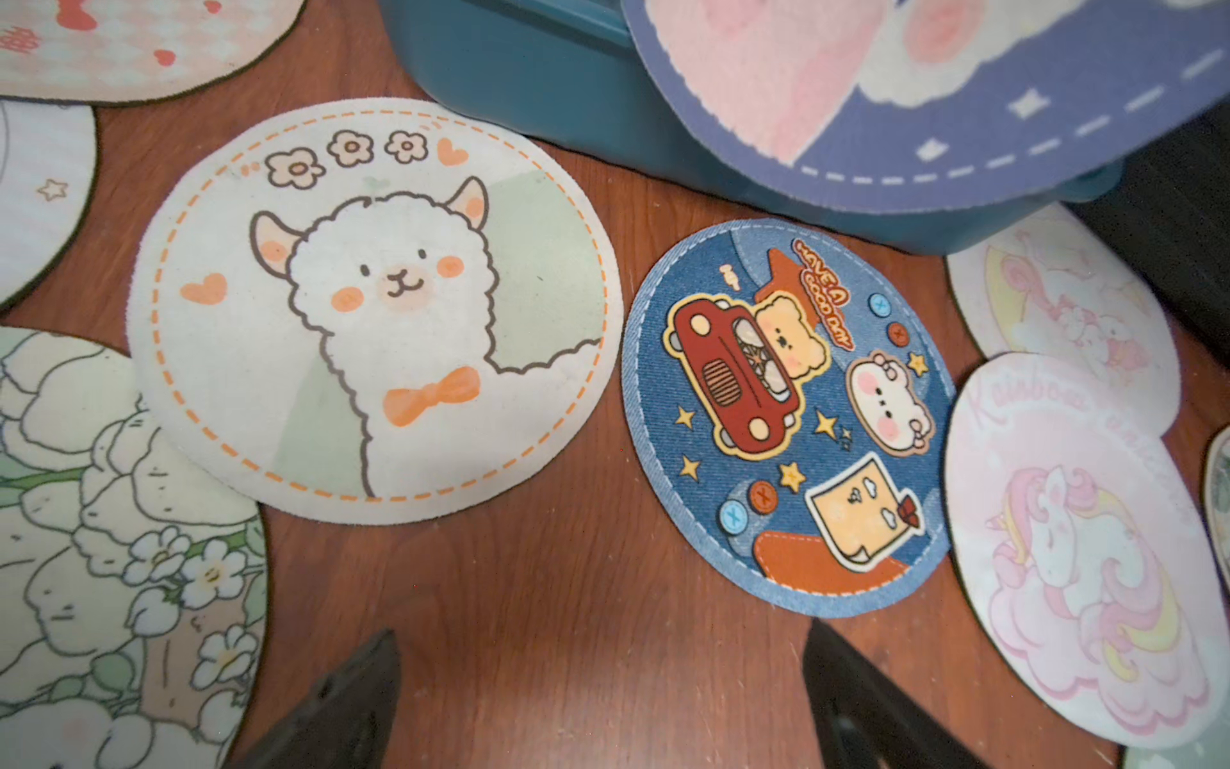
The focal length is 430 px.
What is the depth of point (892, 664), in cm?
17.6
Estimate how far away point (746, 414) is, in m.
0.193
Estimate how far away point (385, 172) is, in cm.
18.5
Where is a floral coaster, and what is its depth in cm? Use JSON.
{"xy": [100, 553], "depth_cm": 12.8}
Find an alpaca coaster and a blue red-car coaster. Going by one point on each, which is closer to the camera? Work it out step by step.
Alpaca coaster: at (372, 313), depth ≈ 16.7 cm
Blue red-car coaster: at (785, 412), depth ≈ 19.8 cm
Depths: 16.7 < 19.8
Closer: alpaca coaster
